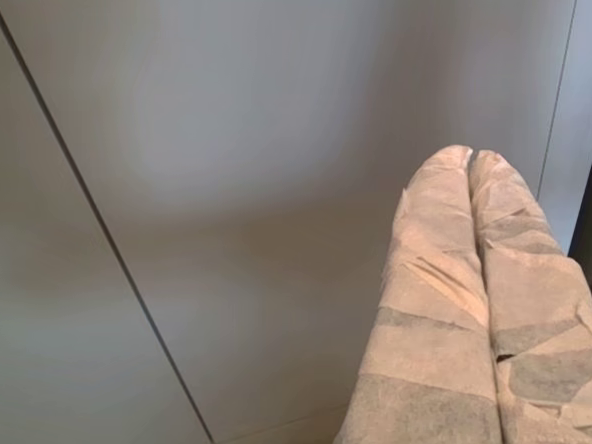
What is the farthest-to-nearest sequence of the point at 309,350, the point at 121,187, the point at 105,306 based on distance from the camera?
the point at 309,350 > the point at 105,306 > the point at 121,187

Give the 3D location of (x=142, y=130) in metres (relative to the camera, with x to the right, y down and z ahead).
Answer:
(-0.125, -0.077, 0.572)

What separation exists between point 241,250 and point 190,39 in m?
0.250

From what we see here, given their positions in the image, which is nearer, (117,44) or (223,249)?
(117,44)

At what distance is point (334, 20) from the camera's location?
53.0 cm

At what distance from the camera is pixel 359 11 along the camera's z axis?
52.8 centimetres

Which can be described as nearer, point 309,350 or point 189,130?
point 189,130

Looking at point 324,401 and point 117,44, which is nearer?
point 117,44

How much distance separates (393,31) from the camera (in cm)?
54.8

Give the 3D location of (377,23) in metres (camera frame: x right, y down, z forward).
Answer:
(0.066, -0.165, 0.539)

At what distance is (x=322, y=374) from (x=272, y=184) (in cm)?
37.3

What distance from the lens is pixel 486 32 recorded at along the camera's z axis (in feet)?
1.856

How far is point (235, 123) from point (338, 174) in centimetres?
12.1

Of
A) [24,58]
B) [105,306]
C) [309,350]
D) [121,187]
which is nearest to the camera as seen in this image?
[24,58]

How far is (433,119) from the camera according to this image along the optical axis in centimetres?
62.8

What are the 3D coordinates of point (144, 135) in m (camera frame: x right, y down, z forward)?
(-0.124, -0.073, 0.576)

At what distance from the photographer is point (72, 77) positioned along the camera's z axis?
525mm

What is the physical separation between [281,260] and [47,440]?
0.388 metres

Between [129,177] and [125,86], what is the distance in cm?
9.5

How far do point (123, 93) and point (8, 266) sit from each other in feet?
0.705

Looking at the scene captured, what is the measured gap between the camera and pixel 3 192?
1.929 feet

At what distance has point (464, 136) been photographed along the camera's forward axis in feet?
2.136

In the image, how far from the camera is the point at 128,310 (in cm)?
73.1
